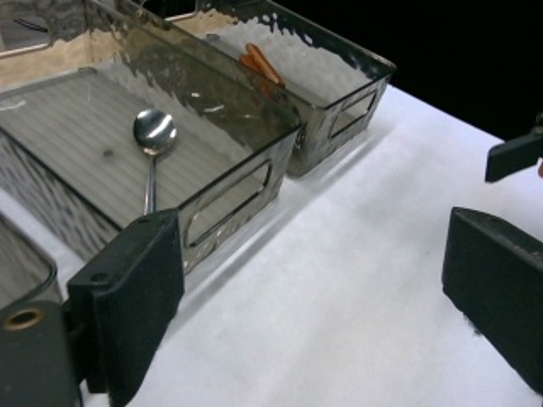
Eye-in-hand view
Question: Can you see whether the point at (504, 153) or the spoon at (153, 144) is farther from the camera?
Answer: the spoon at (153, 144)

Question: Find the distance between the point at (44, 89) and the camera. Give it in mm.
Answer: approx. 359 mm

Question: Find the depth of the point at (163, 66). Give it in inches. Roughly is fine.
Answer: approx. 13 in

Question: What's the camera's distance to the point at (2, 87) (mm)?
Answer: approx. 343 mm

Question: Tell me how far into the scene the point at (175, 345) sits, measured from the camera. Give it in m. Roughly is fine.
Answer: approx. 0.22 m

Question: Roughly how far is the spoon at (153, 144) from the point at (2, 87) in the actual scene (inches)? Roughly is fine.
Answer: approx. 6 in

